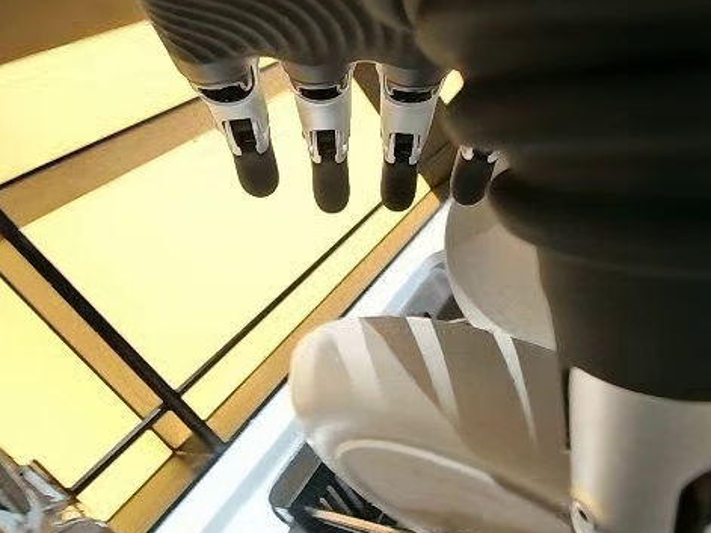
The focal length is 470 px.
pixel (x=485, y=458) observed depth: 13.2 centimetres.
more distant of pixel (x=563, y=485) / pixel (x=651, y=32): Pixel (x=563, y=485).
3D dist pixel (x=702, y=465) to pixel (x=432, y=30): 7.0 centimetres.
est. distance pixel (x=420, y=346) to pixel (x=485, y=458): 3.6 centimetres.
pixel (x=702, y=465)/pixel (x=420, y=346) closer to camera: Pixel (x=702, y=465).
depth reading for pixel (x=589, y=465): 7.8 centimetres.
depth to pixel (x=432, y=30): 5.5 centimetres.
